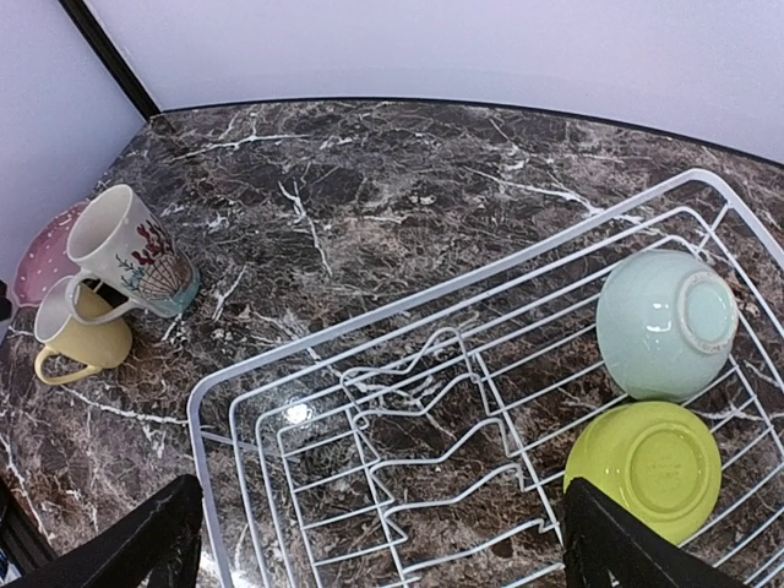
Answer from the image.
Query: On screen, relative to the lime-green bowl near (649, 453), is the yellow mug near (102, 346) up or down?
Result: Up
Query: Along the image's horizontal axis, which side of the jaws does the pale mint bowl near (668, 311) fall on?
Result: Right
Query: Compared with the yellow mug, is the lime-green bowl near (649, 453) on the right or the left in the picture?
Result: Right
Query: In this wrist-camera image, is the lime-green bowl near (649, 453) farther from the camera than the yellow mug or closer to it?
Result: Closer
Query: Would advancing the gripper 7cm along its pointing direction leave the fingertips short of the point level with the pale mint bowl near (668, 311)?
Result: Yes
Query: In the displayed image, does the pale mint bowl near (668, 311) lie down or up relative to the lime-green bowl near (649, 453)?
Result: Up
